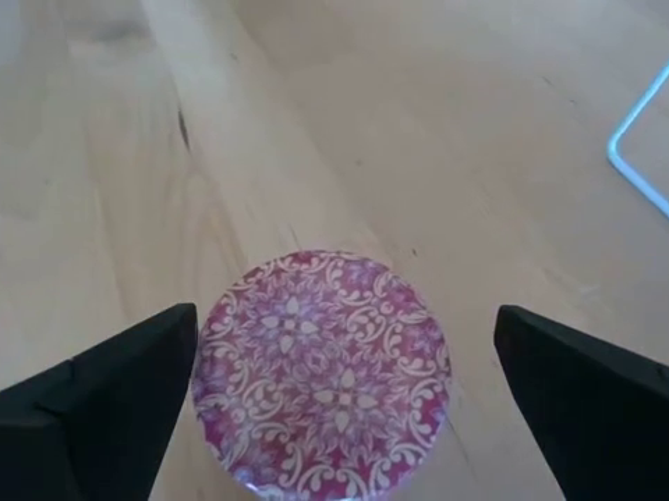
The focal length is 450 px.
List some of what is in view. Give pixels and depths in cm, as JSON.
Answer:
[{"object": "pink tin", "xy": [322, 369], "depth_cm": 10.5}]

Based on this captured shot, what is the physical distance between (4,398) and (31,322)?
0.111 metres

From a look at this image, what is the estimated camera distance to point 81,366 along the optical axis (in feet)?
0.228

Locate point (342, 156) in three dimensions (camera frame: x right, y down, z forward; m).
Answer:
(0.003, -0.040, 0.191)

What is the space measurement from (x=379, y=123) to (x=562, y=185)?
7.8cm

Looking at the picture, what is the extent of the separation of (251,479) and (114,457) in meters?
0.033

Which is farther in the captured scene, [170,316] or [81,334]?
[81,334]

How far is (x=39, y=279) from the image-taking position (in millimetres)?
162

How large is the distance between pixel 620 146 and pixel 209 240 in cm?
17.1

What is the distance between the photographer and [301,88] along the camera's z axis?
0.703 ft

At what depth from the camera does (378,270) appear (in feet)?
0.386

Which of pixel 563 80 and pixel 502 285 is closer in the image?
pixel 502 285

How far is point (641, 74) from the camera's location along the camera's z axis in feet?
0.705

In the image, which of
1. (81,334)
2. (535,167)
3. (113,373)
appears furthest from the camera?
(535,167)

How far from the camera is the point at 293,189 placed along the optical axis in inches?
7.16

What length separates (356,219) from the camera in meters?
0.174

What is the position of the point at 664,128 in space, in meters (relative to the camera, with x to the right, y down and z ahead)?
(0.139, -0.051, 0.197)

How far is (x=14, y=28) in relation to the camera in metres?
0.249
